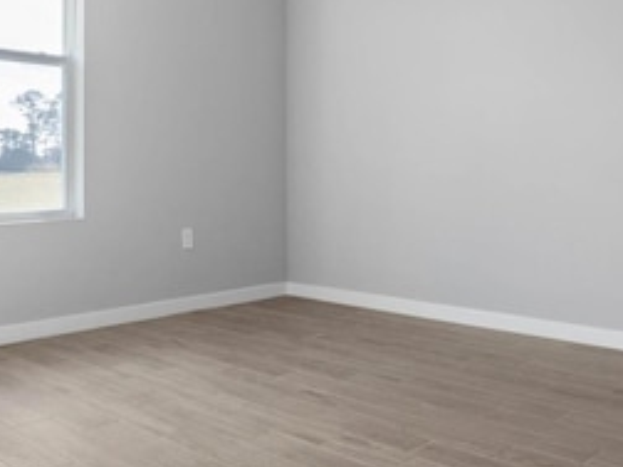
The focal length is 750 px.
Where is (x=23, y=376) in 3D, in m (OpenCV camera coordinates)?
(-1.16, 0.57, 2.91)

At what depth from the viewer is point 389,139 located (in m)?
4.50

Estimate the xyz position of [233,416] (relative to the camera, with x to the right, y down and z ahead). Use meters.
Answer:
(-0.27, 0.61, 2.56)

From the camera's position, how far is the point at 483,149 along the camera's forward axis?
163 inches

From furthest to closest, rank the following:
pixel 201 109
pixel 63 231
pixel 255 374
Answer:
pixel 201 109
pixel 63 231
pixel 255 374

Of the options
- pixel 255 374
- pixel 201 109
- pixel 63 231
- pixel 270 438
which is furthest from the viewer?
pixel 201 109

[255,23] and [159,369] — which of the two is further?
[255,23]

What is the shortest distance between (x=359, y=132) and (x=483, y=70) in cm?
84

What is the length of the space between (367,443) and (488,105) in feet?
7.62

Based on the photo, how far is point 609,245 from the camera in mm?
3774

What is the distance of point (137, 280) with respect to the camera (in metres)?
4.06

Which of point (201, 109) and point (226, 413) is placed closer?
point (226, 413)

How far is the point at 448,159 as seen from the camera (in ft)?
14.0

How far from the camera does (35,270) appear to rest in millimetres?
3542

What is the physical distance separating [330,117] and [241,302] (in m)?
1.29

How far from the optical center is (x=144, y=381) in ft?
9.57

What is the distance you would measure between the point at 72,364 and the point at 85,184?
1.03m

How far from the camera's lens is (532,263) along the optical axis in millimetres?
4007

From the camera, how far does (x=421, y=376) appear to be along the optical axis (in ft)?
10.4

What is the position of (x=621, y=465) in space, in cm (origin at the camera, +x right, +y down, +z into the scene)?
(83, 63, 229)

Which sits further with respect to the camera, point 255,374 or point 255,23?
point 255,23

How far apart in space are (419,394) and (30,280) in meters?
1.89

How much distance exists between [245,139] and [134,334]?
1530 millimetres
